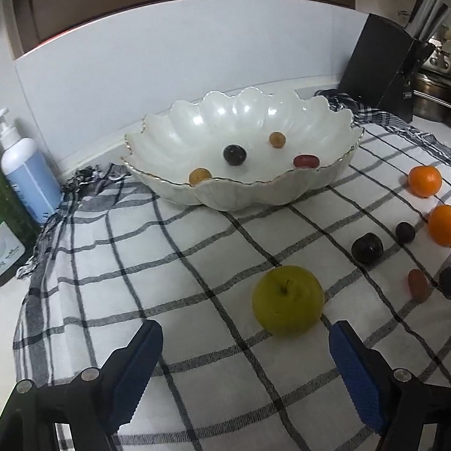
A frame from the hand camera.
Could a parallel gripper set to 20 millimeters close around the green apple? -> no
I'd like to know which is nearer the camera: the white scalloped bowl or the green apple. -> the green apple
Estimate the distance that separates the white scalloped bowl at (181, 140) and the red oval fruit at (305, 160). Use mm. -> around 182 millimeters
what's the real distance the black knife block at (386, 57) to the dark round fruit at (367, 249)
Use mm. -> around 414 millimeters
